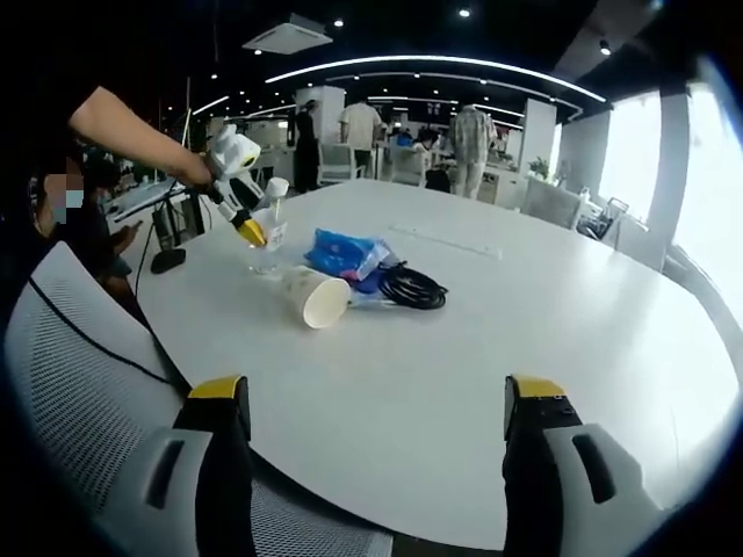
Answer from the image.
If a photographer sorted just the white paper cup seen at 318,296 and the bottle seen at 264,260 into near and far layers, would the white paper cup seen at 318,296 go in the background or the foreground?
the foreground
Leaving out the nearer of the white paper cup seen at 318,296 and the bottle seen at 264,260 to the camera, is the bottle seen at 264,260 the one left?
yes
